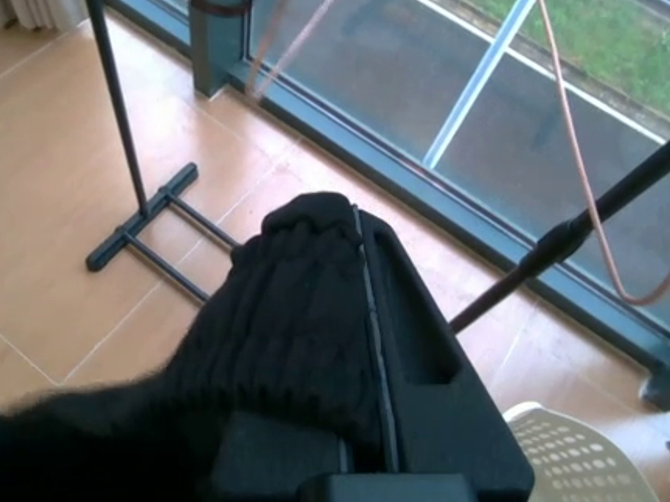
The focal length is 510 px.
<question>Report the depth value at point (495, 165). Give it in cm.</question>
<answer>approximately 119.7 centimeters</answer>
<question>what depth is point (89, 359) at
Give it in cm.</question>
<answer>approximately 110.0 centimeters</answer>
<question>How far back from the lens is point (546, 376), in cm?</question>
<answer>approximately 123.5 centimeters</answer>
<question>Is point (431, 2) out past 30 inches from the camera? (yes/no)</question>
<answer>yes</answer>
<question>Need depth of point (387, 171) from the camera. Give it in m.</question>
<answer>approximately 1.318 meters</answer>
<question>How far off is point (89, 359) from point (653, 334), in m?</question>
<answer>approximately 1.331 meters</answer>
